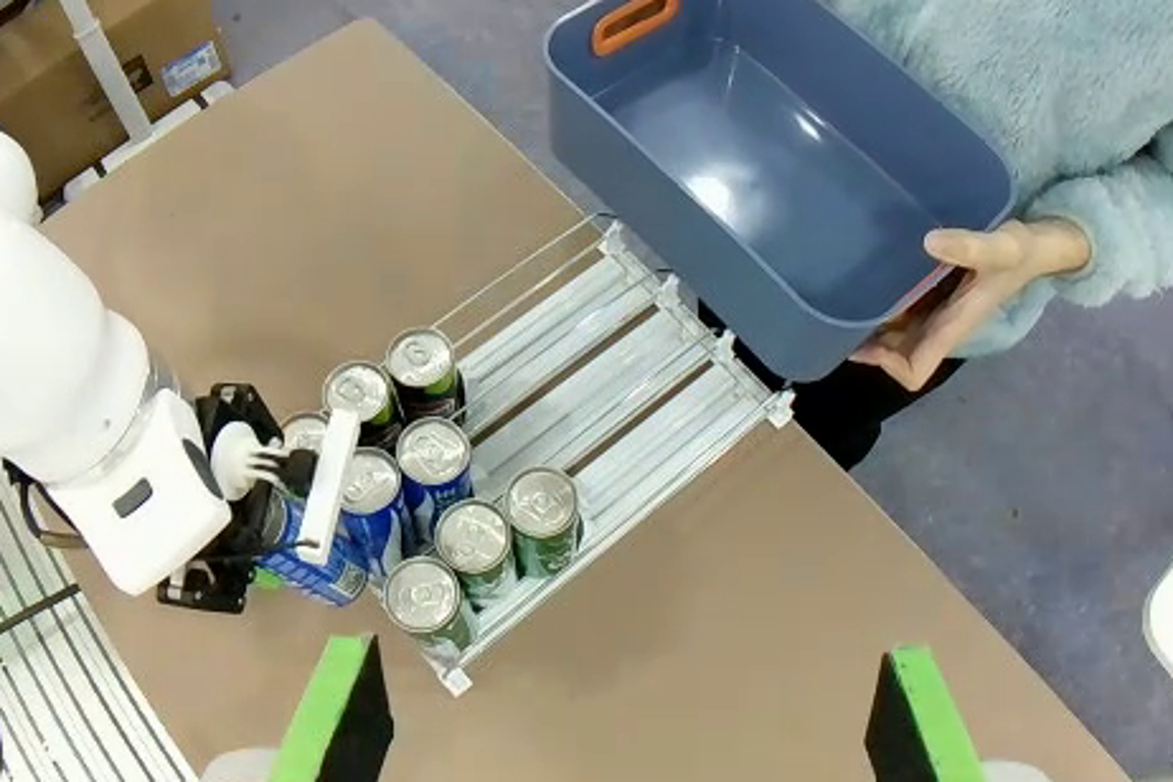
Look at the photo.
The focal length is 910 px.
1. How wide does the hand have to open to take the green can at (542,501)? Report lengths in cm. No need to be exact.
5
2. The green can at (542,501) is how far from the camera? Report lengths in cm. No need to be exact.
62
